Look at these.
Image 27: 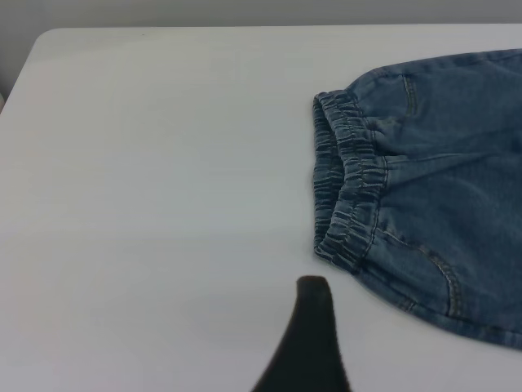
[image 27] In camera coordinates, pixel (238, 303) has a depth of 457 millimetres.
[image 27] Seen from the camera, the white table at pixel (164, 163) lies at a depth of 560 millimetres.
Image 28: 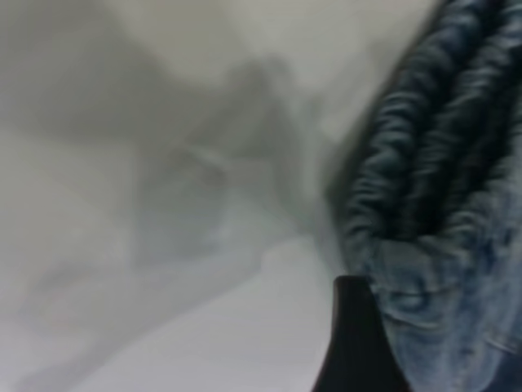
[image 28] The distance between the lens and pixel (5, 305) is 91 millimetres.
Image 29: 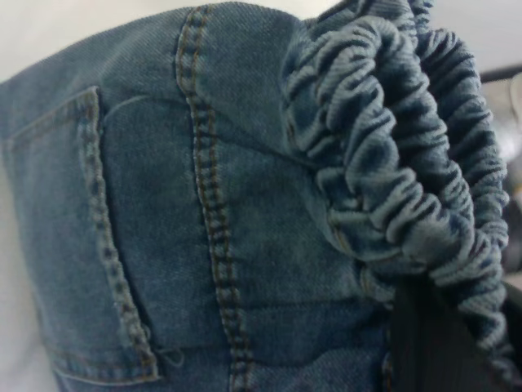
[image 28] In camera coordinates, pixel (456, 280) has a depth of 132 millimetres.
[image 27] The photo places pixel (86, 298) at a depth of 464 millimetres.
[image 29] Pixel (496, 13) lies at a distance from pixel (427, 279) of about 884 millimetres.
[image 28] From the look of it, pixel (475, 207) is 126 millimetres from the camera.
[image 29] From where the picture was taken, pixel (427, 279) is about 116 millimetres away.
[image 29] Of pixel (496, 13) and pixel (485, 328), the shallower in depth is pixel (485, 328).
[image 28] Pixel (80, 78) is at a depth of 83 millimetres.
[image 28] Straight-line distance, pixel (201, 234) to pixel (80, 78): 47 millimetres.
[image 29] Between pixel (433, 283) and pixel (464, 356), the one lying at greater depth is pixel (433, 283).
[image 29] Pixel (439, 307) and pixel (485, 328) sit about 10 millimetres from each other.
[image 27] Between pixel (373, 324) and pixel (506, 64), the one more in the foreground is pixel (373, 324).
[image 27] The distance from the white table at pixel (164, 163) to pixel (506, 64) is 442 millimetres.
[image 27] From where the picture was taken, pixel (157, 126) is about 595 millimetres away.
